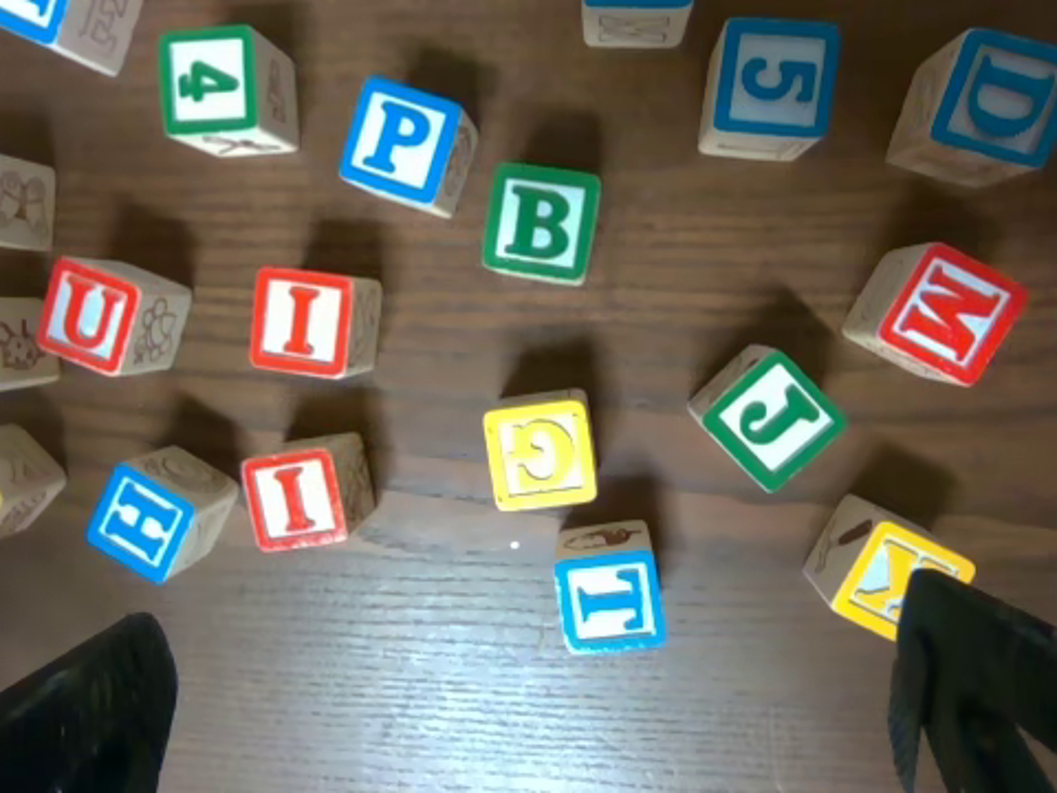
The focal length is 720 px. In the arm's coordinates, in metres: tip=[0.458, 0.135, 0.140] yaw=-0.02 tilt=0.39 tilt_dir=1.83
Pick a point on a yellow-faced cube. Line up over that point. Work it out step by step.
Yellow-faced cube: pixel (536, 426)
Where the gripper would land: (559, 490)
Gap right in the picture ~ -0.006 m
Gap up in the picture ~ 0.019 m
Picture right, in the arm's axes = (cos(yaw), sin(yaw)) = (cos(-0.02), sin(-0.02)) = (1.000, -0.020)
Picture up, in the arm's axes = (-sin(yaw), cos(yaw)) = (0.020, 1.000)
Move = gap right * picture right + gap up * picture up = -0.006 * (1.000, -0.020) + 0.019 * (0.020, 1.000) = (-0.006, 0.019) m
Target = tip + move = (0.458, 0.135) + (-0.006, 0.019) = (0.452, 0.154) m
Distance to move = sqrt((-0.006)**2 + 0.019**2) = 0.01992 m
Lined up before the move (within 0.02 m)? 0.01992 < 0.02, so yes
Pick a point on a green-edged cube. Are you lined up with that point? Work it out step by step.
Green-edged cube: pixel (542, 223)
Where the gripper would land: (559, 490)
Gap right in the picture ~ -0.006 m
Gap up in the picture ~ 0.076 m
Picture right, in the arm's axes = (cos(yaw), sin(yaw)) = (cos(-0.02), sin(-0.02)) = (1.000, -0.020)
Picture up, in the arm's axes = (-sin(yaw), cos(yaw)) = (0.020, 1.000)
Move = gap right * picture right + gap up * picture up = -0.006 * (1.000, -0.020) + 0.076 * (0.020, 1.000) = (-0.004, 0.076) m
Target = tip + move = (0.458, 0.135) + (-0.004, 0.076) = (0.454, 0.211) m
Distance to move = sqrt((-0.004)**2 + 0.076**2) = 0.076 m
Lined up (within 0.02 m)? 0.076 >= 0.02, so no
